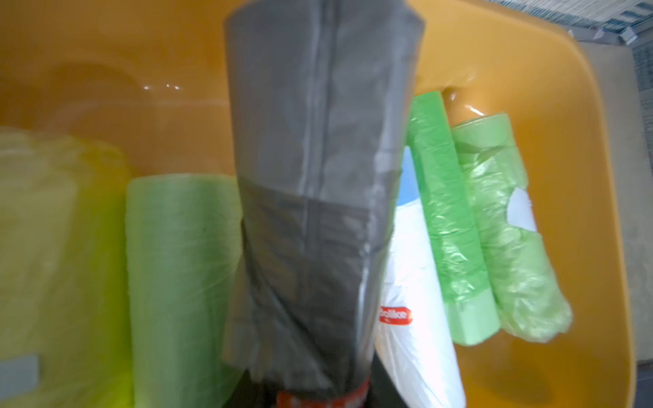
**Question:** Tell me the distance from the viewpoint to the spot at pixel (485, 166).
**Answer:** About 5.7in.

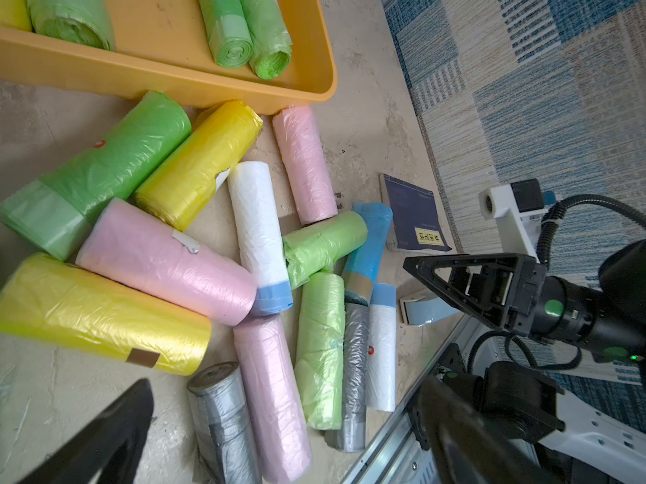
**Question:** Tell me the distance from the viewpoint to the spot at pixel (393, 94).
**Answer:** About 23.3in.

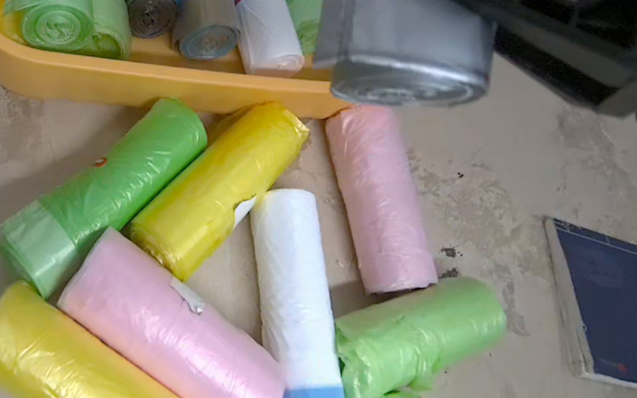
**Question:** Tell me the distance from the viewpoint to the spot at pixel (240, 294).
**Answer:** About 13.8in.

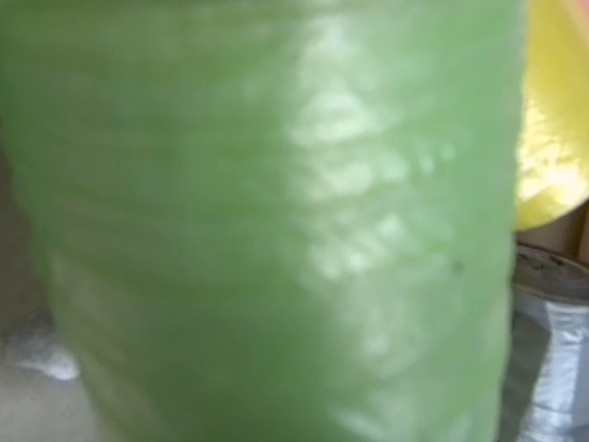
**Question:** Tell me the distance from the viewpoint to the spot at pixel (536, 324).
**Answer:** About 4.9in.

